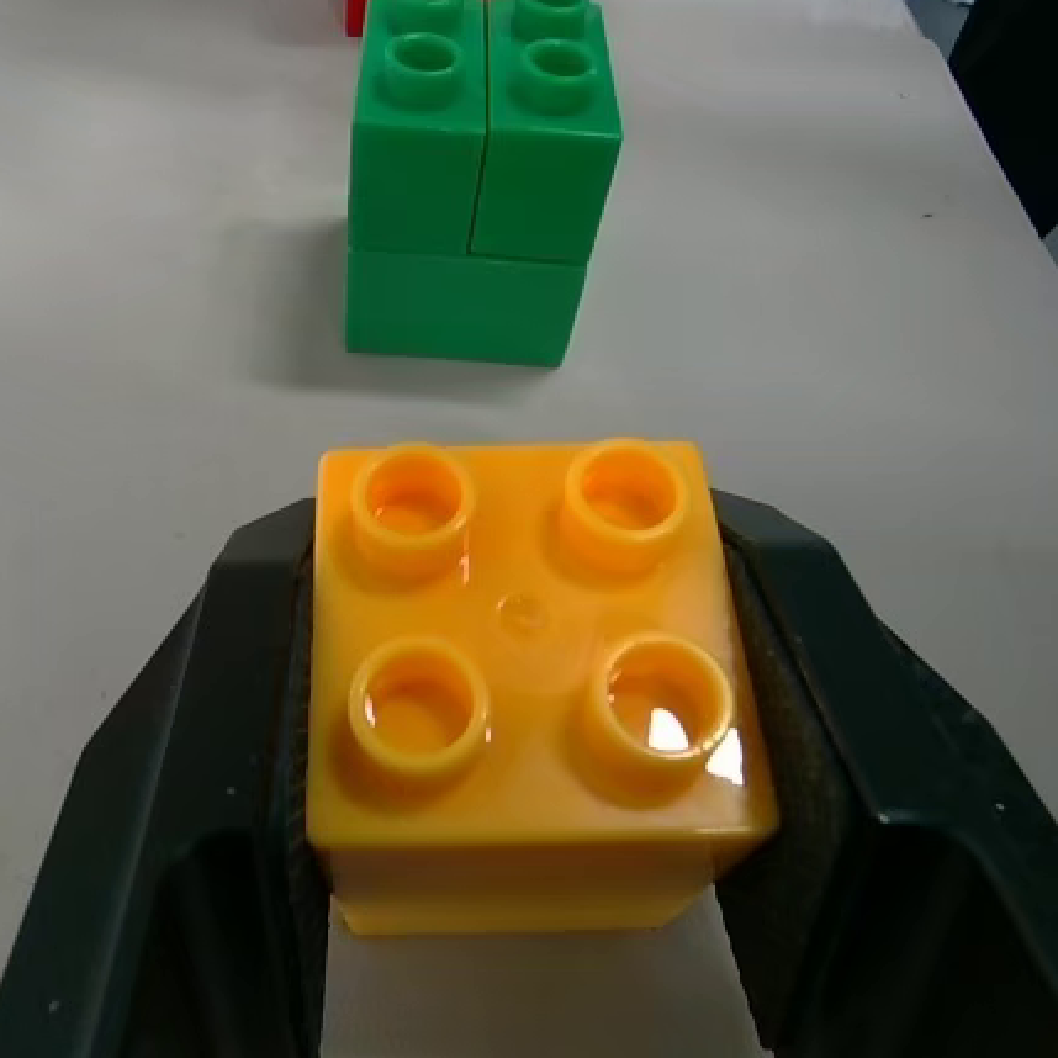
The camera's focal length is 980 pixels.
Flicking between left and right images of a stereo camera here, which would appear to jump more: the green cube seen at <551, 151> or the yellow-orange cube seen at <541, 760>?

the yellow-orange cube

If the gripper always grabs whichever remaining object is closest to the camera, would it grab the yellow-orange cube seen at <541, 760> earlier than the green cube seen at <551, 151>?

yes

